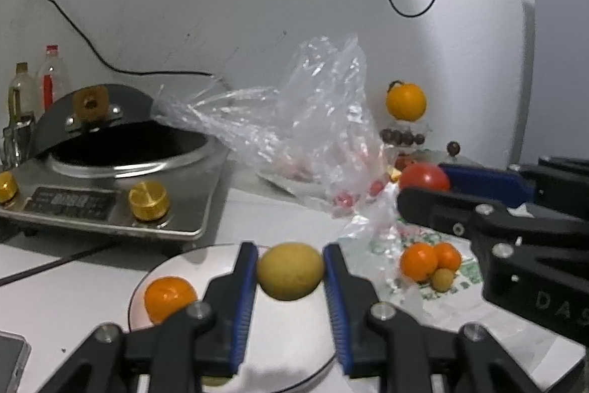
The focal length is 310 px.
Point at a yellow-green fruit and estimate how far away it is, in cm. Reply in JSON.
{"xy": [290, 269], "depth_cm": 10.5}
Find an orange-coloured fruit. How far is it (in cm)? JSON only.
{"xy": [168, 294], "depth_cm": 20.9}
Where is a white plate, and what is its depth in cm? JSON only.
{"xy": [290, 347], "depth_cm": 21.7}
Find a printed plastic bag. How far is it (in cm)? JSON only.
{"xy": [308, 133], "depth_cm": 44.8}
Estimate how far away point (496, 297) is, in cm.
6.8
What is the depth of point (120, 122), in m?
0.421
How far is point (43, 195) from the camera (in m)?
0.277
